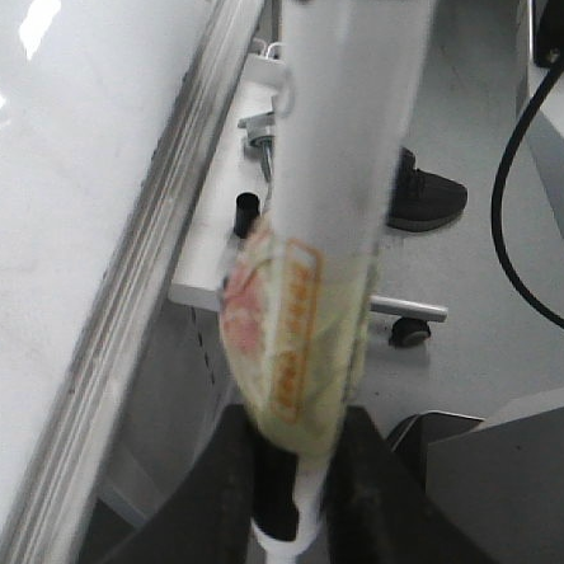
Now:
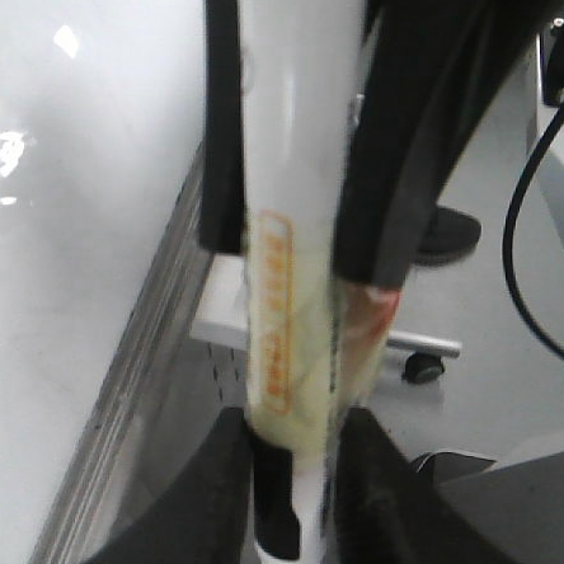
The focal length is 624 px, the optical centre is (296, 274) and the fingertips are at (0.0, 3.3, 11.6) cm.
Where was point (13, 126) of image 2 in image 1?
out of view
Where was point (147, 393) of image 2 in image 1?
[124, 356]
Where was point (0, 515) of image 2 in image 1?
out of view
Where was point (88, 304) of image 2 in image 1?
[57, 263]
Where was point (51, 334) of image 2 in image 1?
[18, 295]
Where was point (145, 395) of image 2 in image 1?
[121, 358]
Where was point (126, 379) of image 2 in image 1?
[100, 341]
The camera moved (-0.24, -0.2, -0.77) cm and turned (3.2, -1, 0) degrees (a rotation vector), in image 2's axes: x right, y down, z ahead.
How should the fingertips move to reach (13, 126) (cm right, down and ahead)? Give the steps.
Same point in image 1: out of view, so can't triangulate
Depth by eye: about 19.3 cm
Right of the camera = (x - centre x) * depth / focal length = (13 - 296) * 19.3 / 624 = -8.8 cm
Down from the camera = (y - centre y) * depth / focal length = (126 - 274) * 19.3 / 624 = -4.6 cm
From the fingertips = (right, down, depth) - fingertips = (-8.8, -4.6, 19.3) - (0.0, 3.3, 11.6) = (-8.8, -7.9, 7.7) cm
Between the fingers? no
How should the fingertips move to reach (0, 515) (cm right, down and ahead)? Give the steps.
Same point in image 1: out of view, so can't triangulate
Depth by eye: about 16.1 cm
Right of the camera: about -7.5 cm
Down from the camera: about 6.1 cm
From the fingertips = (right, down, depth) - fingertips = (-7.5, 6.1, 16.1) - (0.0, 3.3, 11.6) = (-7.5, 2.8, 4.5) cm
Between the fingers? no
